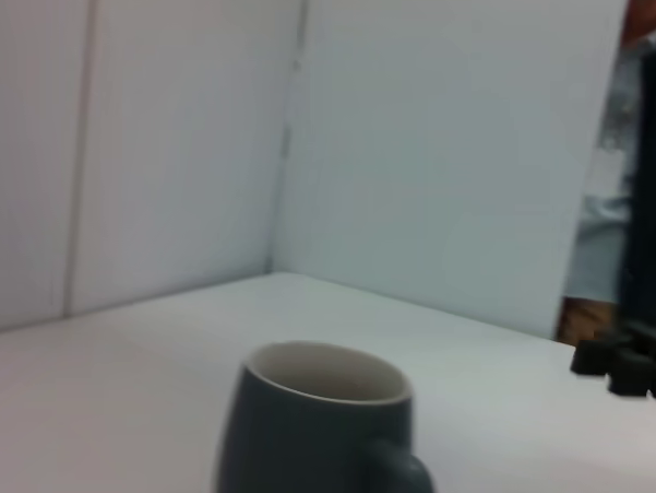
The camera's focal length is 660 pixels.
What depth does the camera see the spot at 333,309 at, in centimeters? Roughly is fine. 78
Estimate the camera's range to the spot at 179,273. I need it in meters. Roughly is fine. 0.74
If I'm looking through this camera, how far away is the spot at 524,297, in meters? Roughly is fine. 0.83
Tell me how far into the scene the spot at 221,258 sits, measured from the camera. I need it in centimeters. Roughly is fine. 82
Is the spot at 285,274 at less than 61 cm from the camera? No.
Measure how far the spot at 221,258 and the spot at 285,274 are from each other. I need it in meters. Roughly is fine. 0.14
